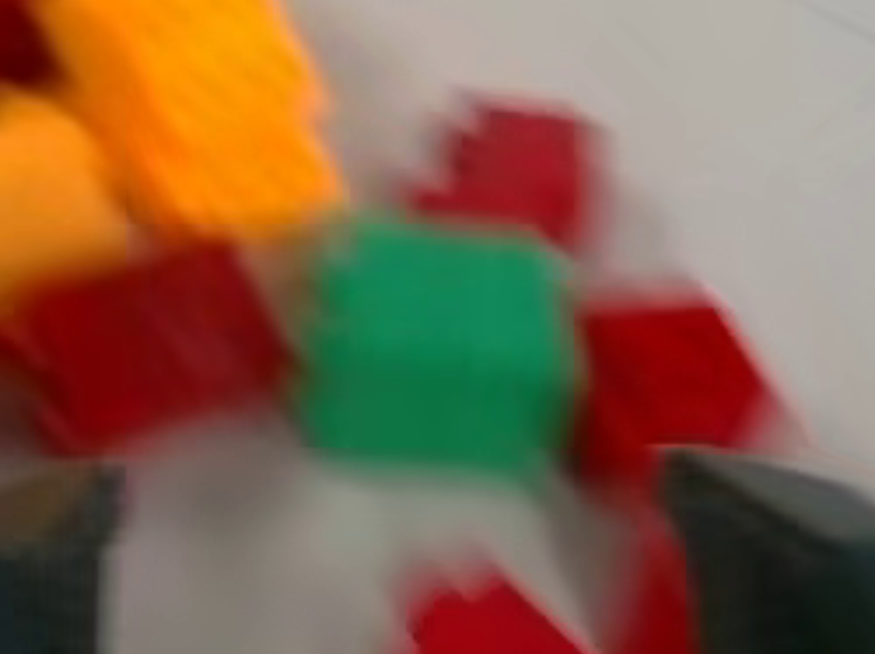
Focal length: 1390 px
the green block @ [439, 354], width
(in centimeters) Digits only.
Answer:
4.4
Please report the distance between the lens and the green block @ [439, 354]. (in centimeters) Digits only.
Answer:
22.4
